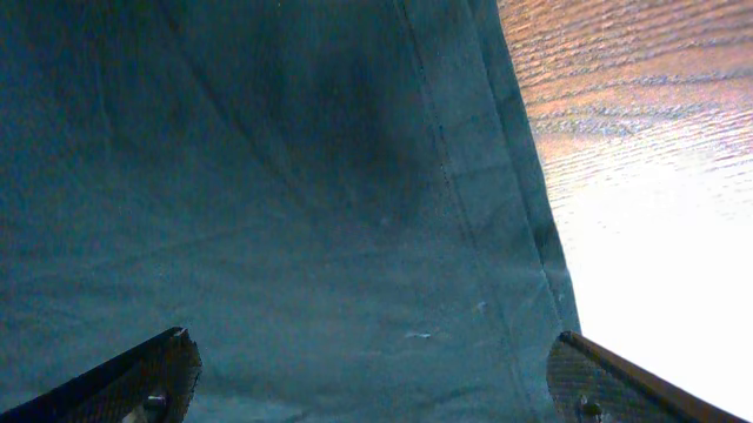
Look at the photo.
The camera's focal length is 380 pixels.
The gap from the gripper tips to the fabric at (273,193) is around 8.9 centimetres.
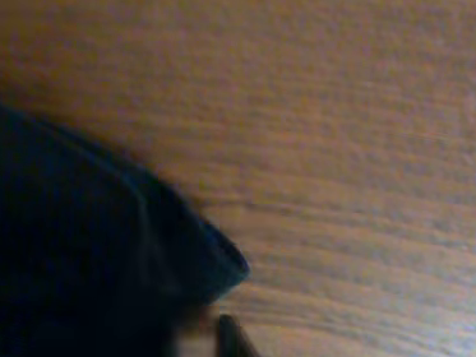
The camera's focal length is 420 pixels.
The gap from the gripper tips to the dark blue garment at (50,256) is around 4.2 centimetres.
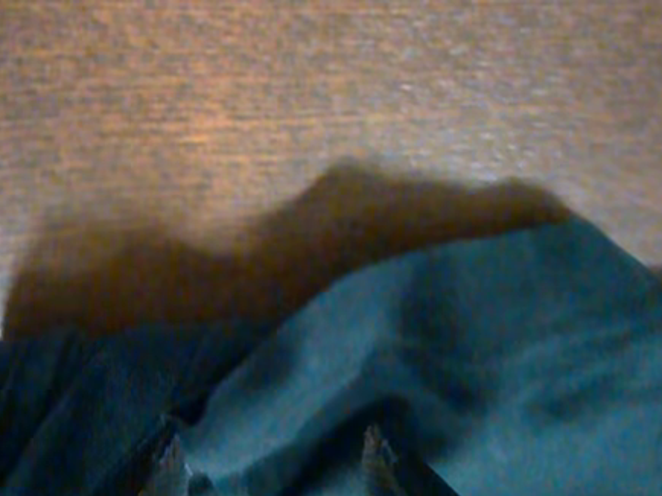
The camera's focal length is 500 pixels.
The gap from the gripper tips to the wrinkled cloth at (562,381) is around 7.2 centimetres.
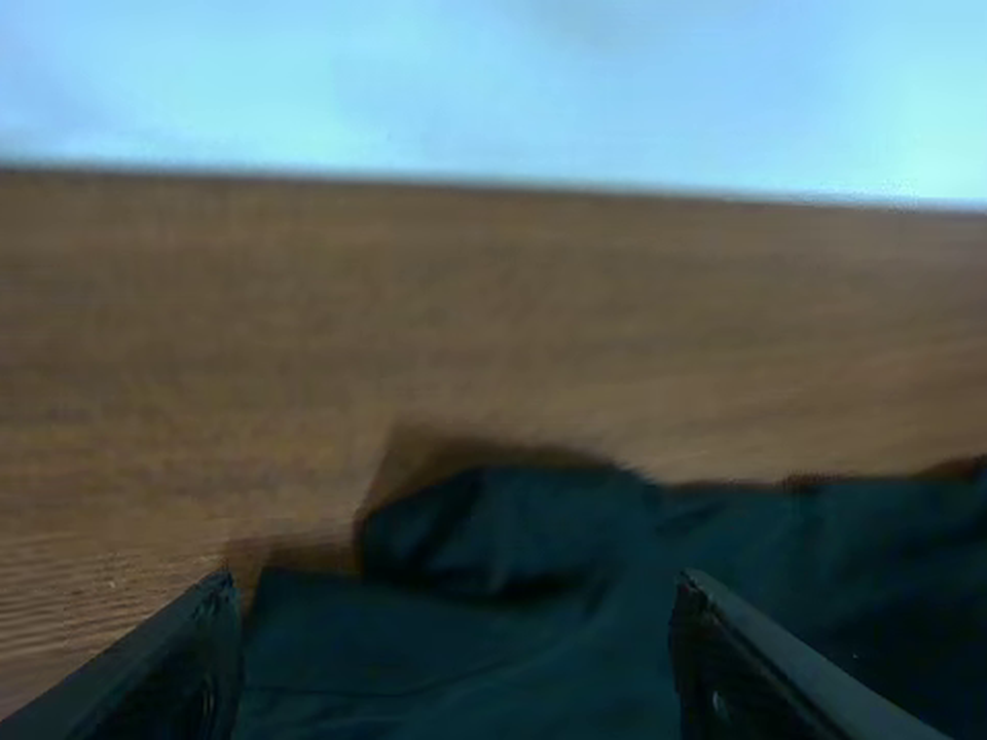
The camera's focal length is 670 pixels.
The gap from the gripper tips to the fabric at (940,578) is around 34.9 centimetres.
